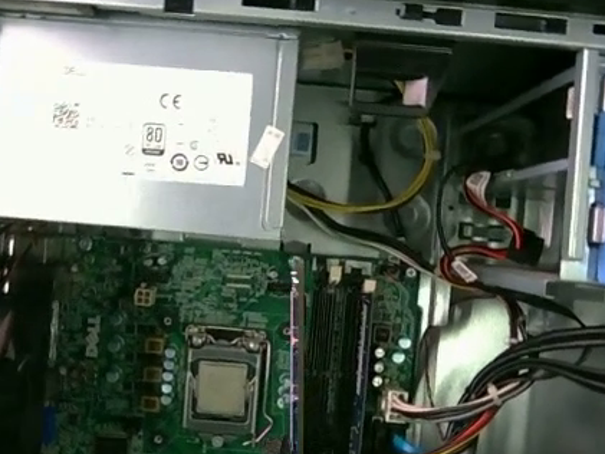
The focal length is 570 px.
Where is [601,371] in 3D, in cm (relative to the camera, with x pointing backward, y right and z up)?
(-27.5, 14.0, -6.8)

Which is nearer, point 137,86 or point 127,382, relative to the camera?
point 137,86

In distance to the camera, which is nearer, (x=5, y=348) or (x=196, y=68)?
(x=196, y=68)

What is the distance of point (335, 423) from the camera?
350mm

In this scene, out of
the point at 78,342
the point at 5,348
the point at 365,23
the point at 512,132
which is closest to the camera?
the point at 365,23

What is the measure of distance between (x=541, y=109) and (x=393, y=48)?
86 mm

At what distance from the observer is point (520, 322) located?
1.089ft

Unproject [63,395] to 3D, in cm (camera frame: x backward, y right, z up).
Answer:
(-34.5, -15.0, -10.6)

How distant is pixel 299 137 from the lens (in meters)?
0.368

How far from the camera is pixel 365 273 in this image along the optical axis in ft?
1.173

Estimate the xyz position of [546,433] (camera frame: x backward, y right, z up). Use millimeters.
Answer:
(-384, 162, -137)

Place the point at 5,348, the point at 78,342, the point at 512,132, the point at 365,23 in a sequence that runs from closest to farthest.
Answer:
the point at 365,23
the point at 5,348
the point at 512,132
the point at 78,342

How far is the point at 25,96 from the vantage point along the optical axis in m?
0.209

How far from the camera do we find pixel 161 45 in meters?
0.212

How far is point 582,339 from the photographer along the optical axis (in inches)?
11.31

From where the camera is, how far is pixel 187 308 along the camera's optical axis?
0.352 metres

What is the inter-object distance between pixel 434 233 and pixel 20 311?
248 mm

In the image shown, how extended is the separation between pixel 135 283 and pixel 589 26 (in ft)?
0.890

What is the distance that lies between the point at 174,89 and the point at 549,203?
263mm

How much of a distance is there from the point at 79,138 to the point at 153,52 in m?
0.043

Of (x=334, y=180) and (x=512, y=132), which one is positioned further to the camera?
(x=334, y=180)

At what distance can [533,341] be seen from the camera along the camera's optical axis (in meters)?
0.307
